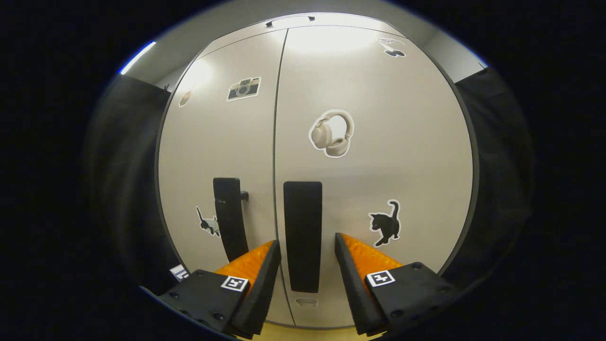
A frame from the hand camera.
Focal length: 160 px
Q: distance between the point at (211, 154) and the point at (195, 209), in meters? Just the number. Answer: 0.087
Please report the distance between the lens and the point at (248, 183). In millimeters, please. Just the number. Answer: 147
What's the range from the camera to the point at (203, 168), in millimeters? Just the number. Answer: 156
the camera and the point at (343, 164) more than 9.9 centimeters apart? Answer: Yes
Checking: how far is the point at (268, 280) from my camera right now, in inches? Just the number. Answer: 3.0
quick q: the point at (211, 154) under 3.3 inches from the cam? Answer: No
